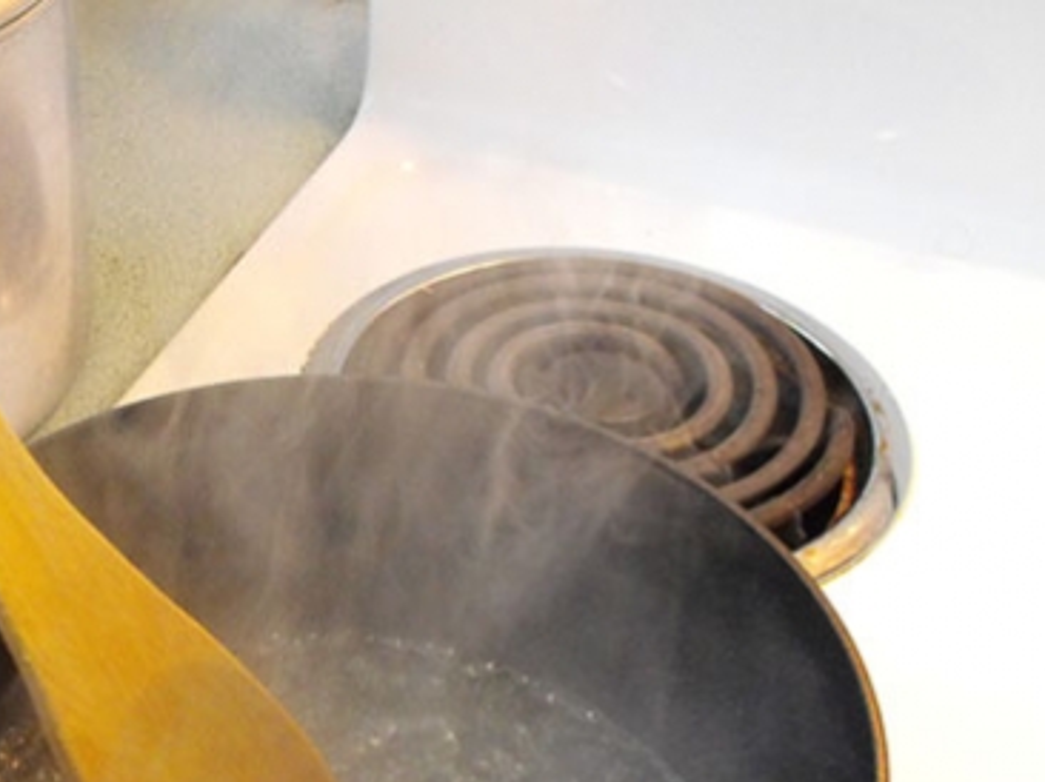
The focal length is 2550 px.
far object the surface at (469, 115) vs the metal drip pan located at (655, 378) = the surface at (469, 115)
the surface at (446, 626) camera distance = 749 millimetres
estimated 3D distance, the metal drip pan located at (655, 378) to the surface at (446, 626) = 123 millimetres
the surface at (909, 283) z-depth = 848 millimetres
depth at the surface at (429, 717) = 727 millimetres
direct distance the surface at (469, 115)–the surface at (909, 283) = 179 millimetres
